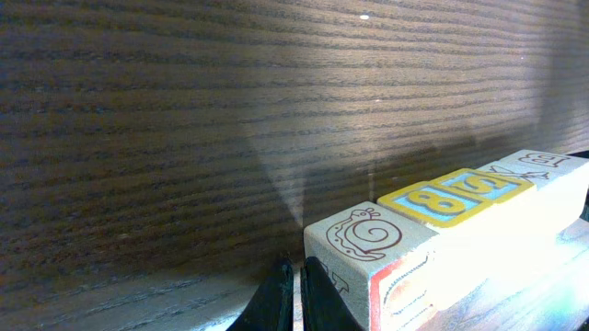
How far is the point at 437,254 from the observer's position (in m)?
0.089

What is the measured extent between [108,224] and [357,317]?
0.068 m

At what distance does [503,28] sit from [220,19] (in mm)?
132

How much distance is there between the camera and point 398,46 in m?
0.102

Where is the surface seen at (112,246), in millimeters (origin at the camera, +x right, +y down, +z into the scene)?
(-42, 19, 68)

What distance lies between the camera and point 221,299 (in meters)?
0.087

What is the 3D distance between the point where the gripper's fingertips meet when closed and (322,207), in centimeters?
2.3

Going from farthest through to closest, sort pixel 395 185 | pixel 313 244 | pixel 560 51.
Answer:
pixel 560 51 > pixel 395 185 > pixel 313 244

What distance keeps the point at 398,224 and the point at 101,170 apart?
0.083m

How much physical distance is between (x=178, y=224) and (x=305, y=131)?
0.143 feet

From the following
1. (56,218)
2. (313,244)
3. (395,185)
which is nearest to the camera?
(56,218)

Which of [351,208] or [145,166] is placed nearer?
[145,166]

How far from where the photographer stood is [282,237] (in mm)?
94

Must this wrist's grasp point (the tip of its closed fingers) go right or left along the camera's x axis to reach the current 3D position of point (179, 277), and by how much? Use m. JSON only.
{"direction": "left", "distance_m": 0.030}

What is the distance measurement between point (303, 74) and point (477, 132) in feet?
0.334

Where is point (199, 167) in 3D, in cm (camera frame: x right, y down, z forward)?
(-2.4, 0.0, 7.5)

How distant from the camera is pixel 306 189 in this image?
0.095 m

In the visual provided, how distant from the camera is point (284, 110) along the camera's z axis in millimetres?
84

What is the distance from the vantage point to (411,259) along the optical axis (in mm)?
82

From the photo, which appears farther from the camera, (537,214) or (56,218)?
(537,214)

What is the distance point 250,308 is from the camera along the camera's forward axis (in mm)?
62

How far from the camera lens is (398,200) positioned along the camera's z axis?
11.0 cm

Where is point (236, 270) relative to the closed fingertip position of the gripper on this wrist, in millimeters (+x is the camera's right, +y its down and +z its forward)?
(-17, -3, -7)

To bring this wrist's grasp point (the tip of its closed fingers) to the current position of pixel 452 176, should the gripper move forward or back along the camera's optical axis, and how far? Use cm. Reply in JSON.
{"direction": "forward", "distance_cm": 3.3}

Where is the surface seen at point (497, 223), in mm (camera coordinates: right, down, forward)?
(71, 20, 105)

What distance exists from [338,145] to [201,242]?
51 millimetres

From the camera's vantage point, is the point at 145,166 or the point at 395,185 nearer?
the point at 145,166
